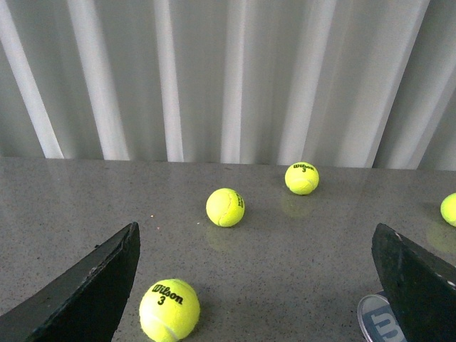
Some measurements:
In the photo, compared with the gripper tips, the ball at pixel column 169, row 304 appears lower.
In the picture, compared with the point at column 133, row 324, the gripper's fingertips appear higher.
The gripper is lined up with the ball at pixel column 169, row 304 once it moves 7.2 centimeters to the left and 20.9 centimeters down.
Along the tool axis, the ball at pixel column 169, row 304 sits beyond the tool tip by 12.1 centimeters.
